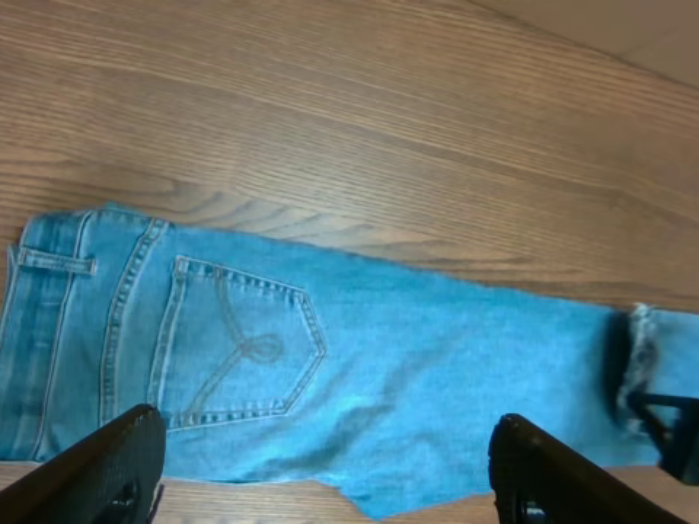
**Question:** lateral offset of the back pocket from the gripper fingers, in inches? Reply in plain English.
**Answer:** Close to 3.2 inches to the left.

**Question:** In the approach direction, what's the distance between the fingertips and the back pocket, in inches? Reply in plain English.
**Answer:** Still 10.8 inches.

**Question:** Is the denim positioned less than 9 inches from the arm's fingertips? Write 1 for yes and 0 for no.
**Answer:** 0

